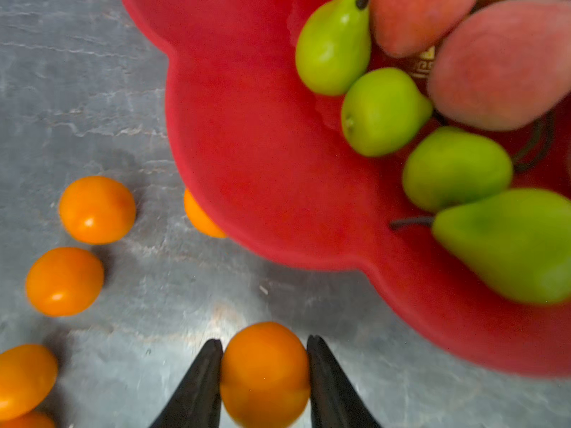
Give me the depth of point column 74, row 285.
about 108 mm

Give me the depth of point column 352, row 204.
about 92 mm

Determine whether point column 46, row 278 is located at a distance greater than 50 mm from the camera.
yep

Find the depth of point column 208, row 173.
about 76 mm

